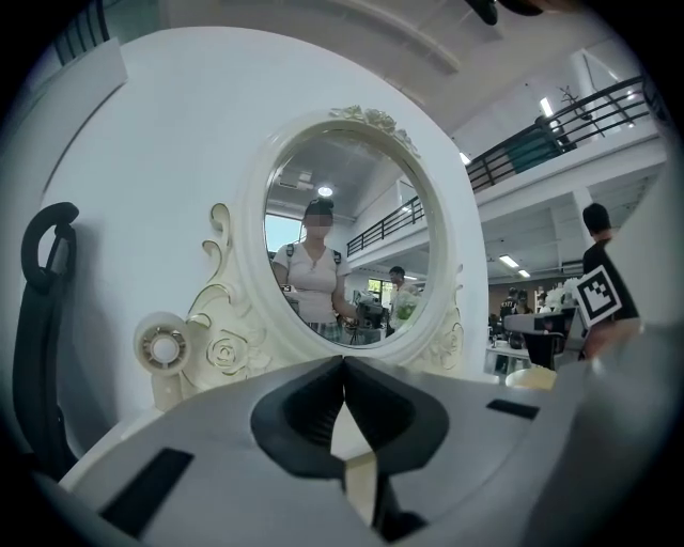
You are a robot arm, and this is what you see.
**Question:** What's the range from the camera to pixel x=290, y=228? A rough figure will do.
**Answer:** 0.26 m

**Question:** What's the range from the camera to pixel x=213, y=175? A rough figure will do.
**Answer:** 0.21 m

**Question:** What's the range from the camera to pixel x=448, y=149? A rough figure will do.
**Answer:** 0.59 m

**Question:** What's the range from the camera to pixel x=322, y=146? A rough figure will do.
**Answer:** 0.30 m

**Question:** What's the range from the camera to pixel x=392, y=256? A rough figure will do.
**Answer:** 0.36 m

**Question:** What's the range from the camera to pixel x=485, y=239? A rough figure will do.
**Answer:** 2.38 m

